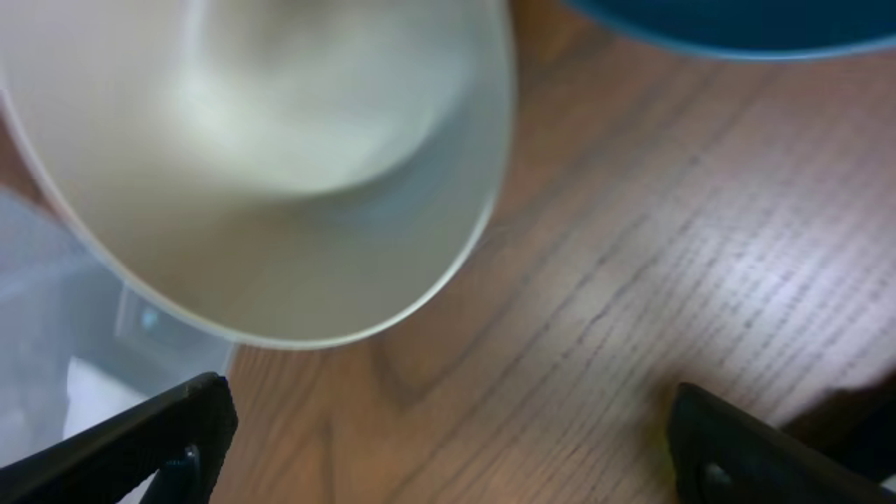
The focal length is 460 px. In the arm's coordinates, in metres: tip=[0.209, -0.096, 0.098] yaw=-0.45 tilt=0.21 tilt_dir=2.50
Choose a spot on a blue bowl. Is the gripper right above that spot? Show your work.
Blue bowl: pixel (723, 28)
Spot straight below the gripper: (498, 234)
Error right in the picture ≈ 0.058 m
Error up in the picture ≈ 0.078 m
Picture right, in the arm's axes = (cos(yaw), sin(yaw)) = (cos(-0.45), sin(-0.45)) = (0.900, -0.435)
Picture up, in the arm's axes = (-sin(yaw), cos(yaw)) = (0.435, 0.900)
Move = error right * picture right + error up * picture up = 0.058 * (0.900, -0.435) + 0.078 * (0.435, 0.900) = (0.086, 0.045) m
Goal = tip + move = (0.209, -0.096) + (0.086, 0.045) = (0.295, -0.051) m
Distance to move = sqrt(0.086^2 + 0.045^2) = 0.097 m
Lined up (within 0.02 m)? 0.097 >= 0.02, so no
